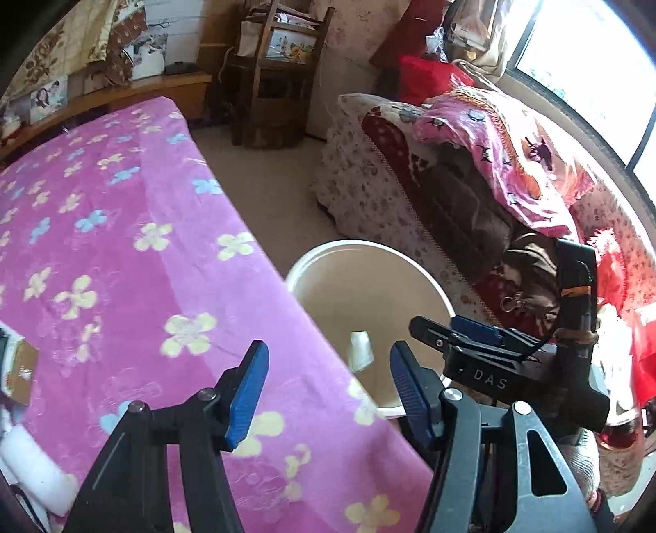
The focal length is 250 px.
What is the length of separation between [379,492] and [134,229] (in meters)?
0.300

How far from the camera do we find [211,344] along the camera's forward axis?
15.6 centimetres

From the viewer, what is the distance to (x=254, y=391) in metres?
0.094

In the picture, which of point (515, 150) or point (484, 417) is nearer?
point (484, 417)

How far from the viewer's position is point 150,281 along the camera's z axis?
165 mm

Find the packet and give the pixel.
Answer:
(361, 351)

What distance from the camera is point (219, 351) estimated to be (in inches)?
6.11

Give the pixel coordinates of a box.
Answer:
[18,369]

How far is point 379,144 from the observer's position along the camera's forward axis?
58.6 cm

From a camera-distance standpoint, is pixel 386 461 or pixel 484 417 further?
pixel 386 461

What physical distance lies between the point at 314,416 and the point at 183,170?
12.13 inches

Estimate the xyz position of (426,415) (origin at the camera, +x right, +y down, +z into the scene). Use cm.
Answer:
(3.2, 4.3, 6.8)

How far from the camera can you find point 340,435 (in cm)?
14.4

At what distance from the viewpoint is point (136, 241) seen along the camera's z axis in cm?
18.1

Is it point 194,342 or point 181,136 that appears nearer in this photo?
point 194,342

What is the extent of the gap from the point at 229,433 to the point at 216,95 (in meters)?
1.744

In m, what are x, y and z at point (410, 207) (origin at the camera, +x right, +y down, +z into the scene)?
(0.216, -0.195, 0.615)

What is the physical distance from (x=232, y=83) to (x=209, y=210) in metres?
1.446

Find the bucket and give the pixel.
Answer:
[410,267]

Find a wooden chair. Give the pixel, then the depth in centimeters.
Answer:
[279,74], 97.1 centimeters

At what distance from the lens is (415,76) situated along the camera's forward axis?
646 millimetres
